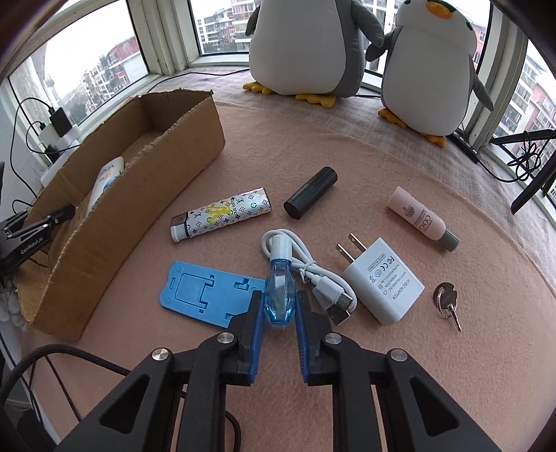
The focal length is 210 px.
> Give me the range from the camera to the white charger seen at [384, 282]. Answer in cm.
11.5
> Which is the more distant of the black tube seen at [311, 196] and the blue phone stand seen at [204, 292]?
black tube
> checking depth order, the key seen at [447, 300] or pixel [304, 105] nearer the camera?
key seen at [447, 300]
> Let me know the depth of pixel [341, 225]. Answer in cm.
15.9
> Depth to the box seen at [139, 180], please. Answer in cm.
12.8
> Checking: how far is the patterned lighter seen at [222, 214] from my camera right now in cm?
15.7
> ok so the pink tube seen at [420, 217] and pixel [380, 107], which one is further away from the camera in this shot
pixel [380, 107]
> Pixel [366, 276] and pixel [452, 198]: which one is nearer to the camera?
pixel [366, 276]
